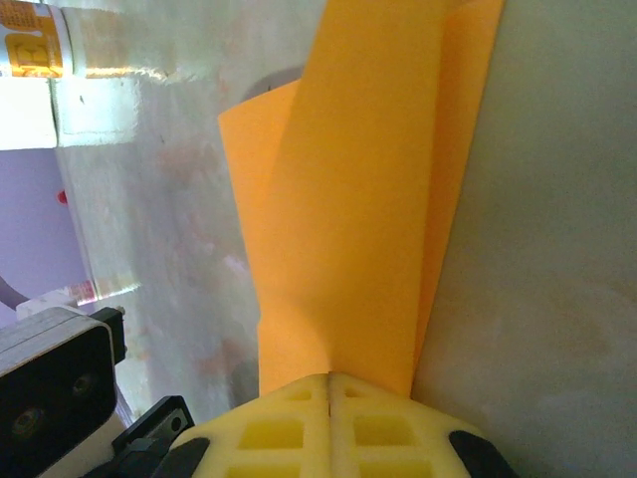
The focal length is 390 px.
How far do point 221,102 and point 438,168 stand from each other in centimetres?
8.2

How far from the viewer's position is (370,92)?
68 millimetres

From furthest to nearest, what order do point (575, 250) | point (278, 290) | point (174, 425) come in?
point (174, 425) → point (278, 290) → point (575, 250)

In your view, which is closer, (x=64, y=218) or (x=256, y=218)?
(x=256, y=218)

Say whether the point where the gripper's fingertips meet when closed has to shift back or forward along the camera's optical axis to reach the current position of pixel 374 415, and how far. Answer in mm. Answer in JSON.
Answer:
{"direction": "back", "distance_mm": 22}

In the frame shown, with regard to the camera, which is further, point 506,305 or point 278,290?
point 278,290

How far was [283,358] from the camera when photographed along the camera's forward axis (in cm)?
11.2

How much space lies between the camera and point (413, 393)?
0.08 m

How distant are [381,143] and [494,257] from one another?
27mm

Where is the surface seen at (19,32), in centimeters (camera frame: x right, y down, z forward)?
(-20.7, -14.2, 26.3)

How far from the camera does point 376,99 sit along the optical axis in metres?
0.07

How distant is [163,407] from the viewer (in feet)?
0.60

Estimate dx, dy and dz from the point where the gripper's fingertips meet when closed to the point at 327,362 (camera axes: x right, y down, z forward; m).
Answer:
(0.000, -0.006, 0.002)

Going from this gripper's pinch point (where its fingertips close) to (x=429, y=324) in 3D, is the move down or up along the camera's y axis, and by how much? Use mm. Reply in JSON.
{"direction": "up", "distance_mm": 20}

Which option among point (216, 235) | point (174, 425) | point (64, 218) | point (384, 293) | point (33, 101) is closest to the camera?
point (384, 293)

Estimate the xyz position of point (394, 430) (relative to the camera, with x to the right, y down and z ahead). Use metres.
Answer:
(0.014, 0.035, 0.071)

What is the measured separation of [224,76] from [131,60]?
0.10 metres

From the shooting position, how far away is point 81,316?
137 mm

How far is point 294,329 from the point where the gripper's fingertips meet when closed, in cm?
1.9

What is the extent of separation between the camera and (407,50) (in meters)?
0.06

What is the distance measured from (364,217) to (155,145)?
0.14 metres

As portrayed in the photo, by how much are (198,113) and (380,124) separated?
89 mm

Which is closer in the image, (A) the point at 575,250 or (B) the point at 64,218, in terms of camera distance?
(A) the point at 575,250

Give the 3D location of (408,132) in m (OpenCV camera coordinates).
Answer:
(0.015, -0.018, 0.065)

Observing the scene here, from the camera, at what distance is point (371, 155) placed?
0.233 ft

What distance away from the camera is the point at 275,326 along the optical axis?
0.366 ft

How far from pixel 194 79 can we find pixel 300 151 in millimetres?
70
